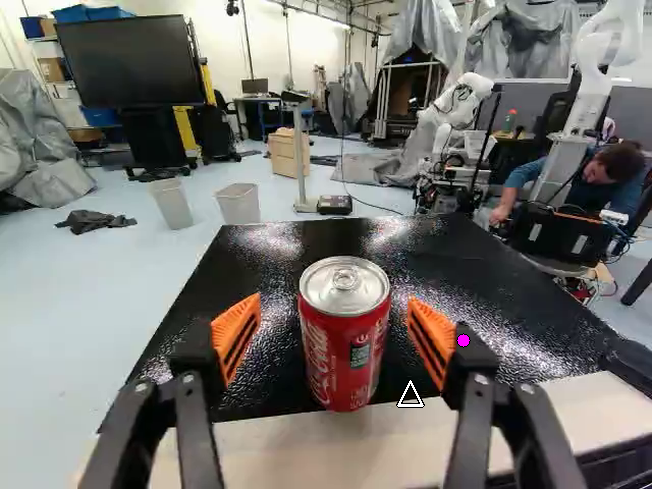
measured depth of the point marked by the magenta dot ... 12.7 cm
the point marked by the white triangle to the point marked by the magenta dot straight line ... 10.9 cm
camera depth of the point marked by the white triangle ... 20.7 cm
